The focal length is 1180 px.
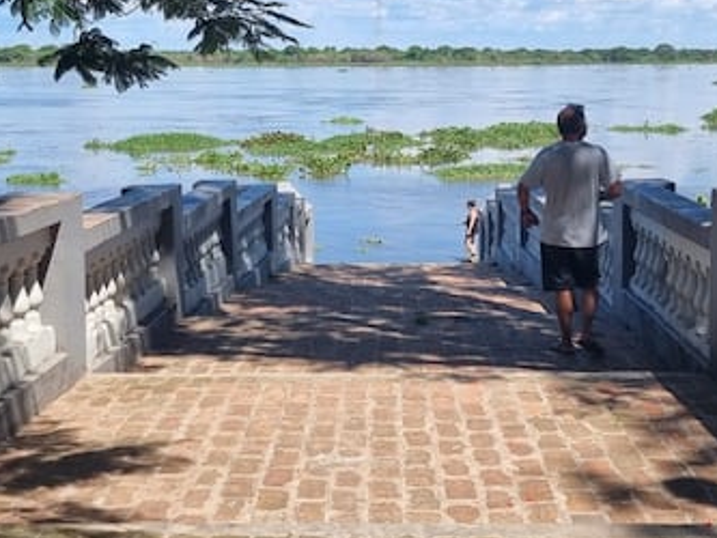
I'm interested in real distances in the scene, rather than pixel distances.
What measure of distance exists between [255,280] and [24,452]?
8.21 m

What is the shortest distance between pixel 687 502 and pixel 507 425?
1293 millimetres

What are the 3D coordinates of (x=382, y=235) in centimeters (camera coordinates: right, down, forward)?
(72, -102, 3580)

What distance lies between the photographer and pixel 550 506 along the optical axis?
16.1 feet

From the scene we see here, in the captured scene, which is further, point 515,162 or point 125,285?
point 515,162

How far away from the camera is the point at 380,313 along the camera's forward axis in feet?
36.7

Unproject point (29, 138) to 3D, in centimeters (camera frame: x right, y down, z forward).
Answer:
(-2114, -838, 7571)

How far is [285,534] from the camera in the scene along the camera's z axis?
4.19 metres

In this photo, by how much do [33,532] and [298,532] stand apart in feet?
3.06

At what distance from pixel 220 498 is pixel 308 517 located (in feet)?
1.52

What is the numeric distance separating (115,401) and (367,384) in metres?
1.49

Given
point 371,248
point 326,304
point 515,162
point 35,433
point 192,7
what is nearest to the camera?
point 35,433

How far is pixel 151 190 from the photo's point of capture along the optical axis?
9.76 meters

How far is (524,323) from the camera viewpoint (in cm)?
1054

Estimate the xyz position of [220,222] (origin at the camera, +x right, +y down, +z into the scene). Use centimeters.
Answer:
(-146, -50, 1256)

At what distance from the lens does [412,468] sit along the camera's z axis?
17.9ft

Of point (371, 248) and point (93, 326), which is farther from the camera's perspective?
point (371, 248)

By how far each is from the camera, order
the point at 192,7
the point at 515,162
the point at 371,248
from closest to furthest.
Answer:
1. the point at 192,7
2. the point at 371,248
3. the point at 515,162

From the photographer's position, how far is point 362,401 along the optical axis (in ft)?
22.1

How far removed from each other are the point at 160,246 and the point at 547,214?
3513 millimetres

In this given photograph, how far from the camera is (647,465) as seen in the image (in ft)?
17.8

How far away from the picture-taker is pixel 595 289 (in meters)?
8.39
